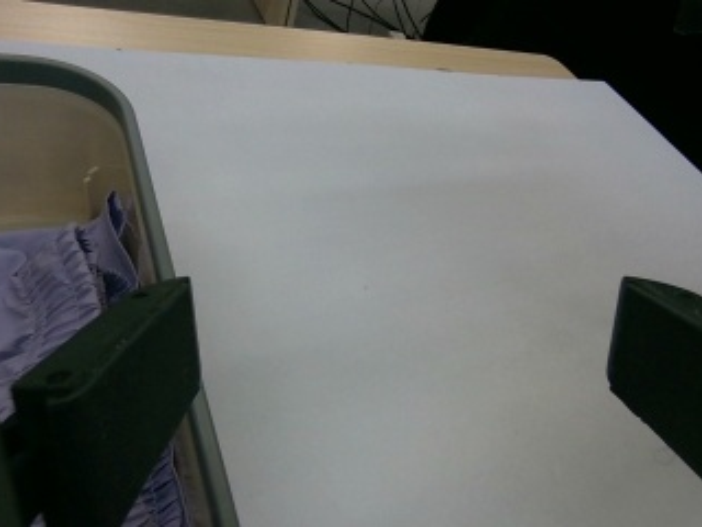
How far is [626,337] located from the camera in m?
0.09

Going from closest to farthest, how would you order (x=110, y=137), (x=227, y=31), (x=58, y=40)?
1. (x=110, y=137)
2. (x=58, y=40)
3. (x=227, y=31)

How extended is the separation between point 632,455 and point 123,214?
30.5cm

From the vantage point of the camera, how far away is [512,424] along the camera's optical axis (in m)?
0.26

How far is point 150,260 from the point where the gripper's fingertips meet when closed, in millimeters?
96

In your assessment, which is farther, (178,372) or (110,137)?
(110,137)

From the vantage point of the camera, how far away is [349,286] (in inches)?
11.39

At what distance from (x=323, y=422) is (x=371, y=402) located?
28 mm

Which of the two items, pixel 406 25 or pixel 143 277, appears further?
pixel 406 25

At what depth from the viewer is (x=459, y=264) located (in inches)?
13.01

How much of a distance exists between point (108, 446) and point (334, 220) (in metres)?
0.26

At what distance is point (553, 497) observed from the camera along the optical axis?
9.56 inches

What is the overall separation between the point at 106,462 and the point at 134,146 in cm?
15.0

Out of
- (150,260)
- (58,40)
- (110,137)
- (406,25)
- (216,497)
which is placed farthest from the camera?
(406,25)

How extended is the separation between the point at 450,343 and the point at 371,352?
0.05m

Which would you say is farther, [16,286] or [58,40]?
[58,40]

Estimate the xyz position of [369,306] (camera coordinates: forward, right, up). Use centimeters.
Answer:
(28.4, 1.1, -2.6)

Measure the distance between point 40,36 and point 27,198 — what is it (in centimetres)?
22.7

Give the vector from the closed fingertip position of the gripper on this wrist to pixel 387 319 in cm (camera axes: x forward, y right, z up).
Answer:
(17.0, 0.8, -2.7)

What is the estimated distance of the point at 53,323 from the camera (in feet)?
0.57

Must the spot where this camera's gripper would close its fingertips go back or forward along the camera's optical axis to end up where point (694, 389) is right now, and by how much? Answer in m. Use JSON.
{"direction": "back", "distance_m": 0.041}

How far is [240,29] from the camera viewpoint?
478 millimetres

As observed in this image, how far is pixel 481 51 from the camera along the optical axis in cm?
62.7

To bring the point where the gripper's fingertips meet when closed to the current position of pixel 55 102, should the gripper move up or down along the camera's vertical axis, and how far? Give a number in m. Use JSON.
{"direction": "up", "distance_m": 0.077}

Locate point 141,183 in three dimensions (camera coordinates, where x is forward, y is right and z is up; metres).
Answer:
(0.175, -0.076, 0.029)

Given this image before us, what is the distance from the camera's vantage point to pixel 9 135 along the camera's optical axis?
21.5 centimetres

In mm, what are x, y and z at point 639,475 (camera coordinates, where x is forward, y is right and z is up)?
(266, 166, -122)
